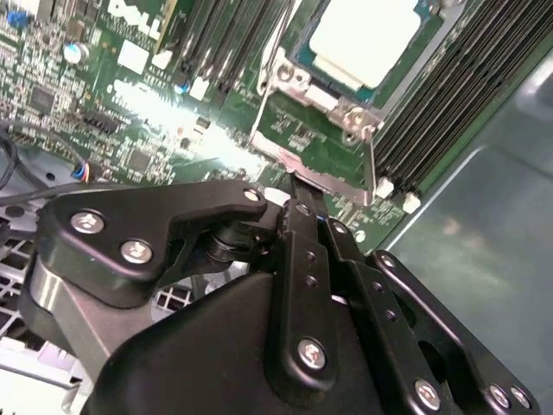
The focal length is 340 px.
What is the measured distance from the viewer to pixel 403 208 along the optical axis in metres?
0.22

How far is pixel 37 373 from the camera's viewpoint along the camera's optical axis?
0.17 metres

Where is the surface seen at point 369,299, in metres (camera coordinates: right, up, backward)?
(0.024, -0.024, -0.088)

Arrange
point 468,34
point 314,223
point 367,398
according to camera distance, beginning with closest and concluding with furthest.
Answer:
1. point 367,398
2. point 314,223
3. point 468,34

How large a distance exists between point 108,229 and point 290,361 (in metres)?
0.04

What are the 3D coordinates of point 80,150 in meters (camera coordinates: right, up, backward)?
(-0.115, 0.032, -0.201)

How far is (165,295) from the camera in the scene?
24.4 centimetres

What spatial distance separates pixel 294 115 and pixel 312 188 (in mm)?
56

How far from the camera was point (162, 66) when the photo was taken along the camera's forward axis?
0.523ft

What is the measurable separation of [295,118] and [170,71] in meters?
0.07

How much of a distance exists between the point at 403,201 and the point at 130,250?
0.570ft

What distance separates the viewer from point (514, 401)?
3.16 inches

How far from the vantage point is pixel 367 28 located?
6.48 inches

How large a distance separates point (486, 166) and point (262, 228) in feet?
0.47

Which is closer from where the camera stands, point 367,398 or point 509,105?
point 367,398

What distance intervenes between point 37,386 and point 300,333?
184 millimetres

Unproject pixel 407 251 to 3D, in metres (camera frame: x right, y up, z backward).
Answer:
(0.083, -0.029, -0.215)

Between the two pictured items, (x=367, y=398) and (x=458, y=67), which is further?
(x=458, y=67)

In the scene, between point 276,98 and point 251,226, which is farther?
point 276,98

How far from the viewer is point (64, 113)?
0.19 metres

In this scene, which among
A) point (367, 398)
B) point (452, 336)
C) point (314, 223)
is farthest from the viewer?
point (314, 223)

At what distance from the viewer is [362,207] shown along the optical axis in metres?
0.22

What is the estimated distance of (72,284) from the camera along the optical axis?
0.219ft
